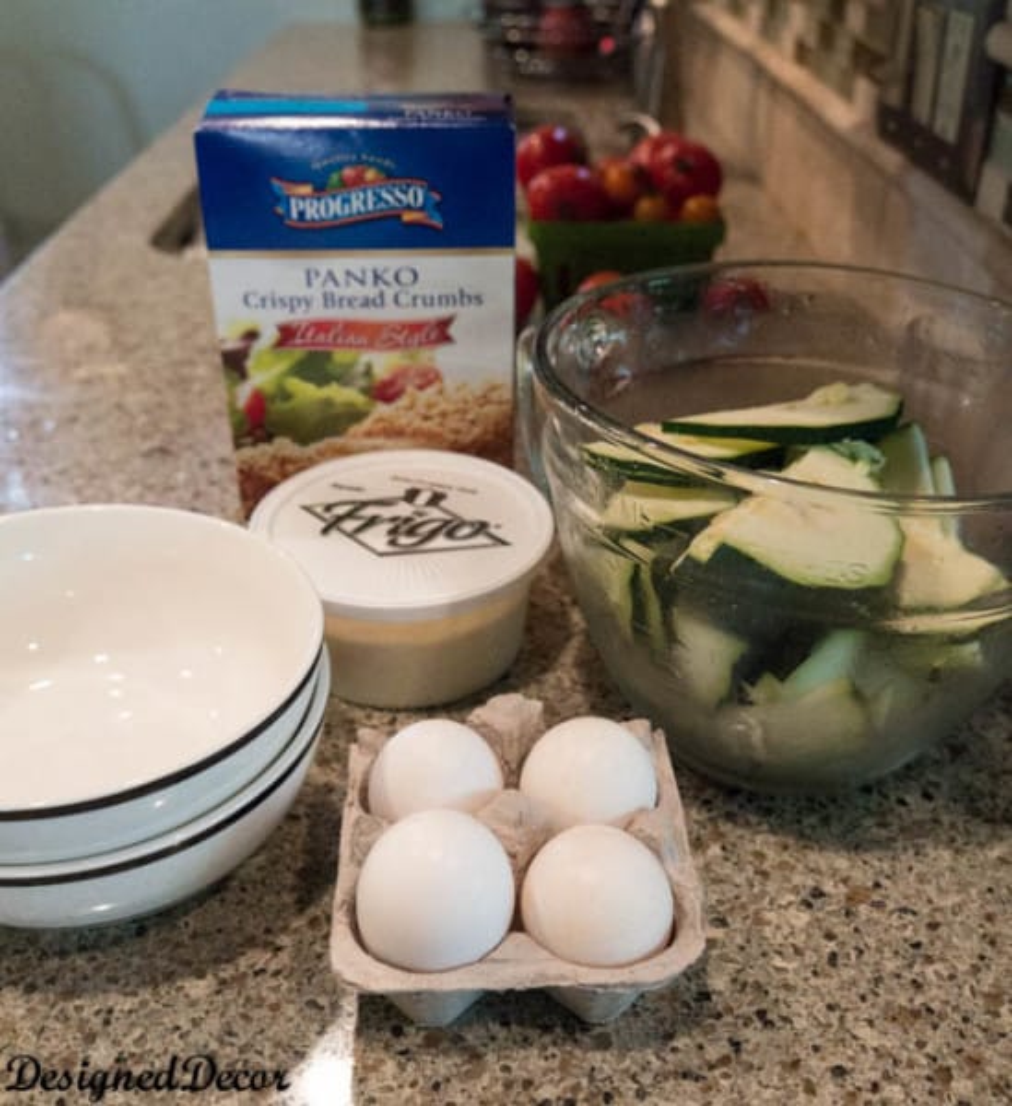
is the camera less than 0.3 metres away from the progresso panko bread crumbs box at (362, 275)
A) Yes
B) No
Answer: B) No
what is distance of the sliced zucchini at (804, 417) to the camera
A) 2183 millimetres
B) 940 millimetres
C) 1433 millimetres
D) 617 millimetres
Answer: D) 617 millimetres
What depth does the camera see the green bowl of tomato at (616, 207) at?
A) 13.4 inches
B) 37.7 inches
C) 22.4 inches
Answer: B) 37.7 inches
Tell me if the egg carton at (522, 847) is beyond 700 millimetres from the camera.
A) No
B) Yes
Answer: A) No
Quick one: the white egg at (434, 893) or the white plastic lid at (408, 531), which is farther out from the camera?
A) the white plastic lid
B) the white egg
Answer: A) the white plastic lid
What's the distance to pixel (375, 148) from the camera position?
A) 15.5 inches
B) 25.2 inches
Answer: B) 25.2 inches
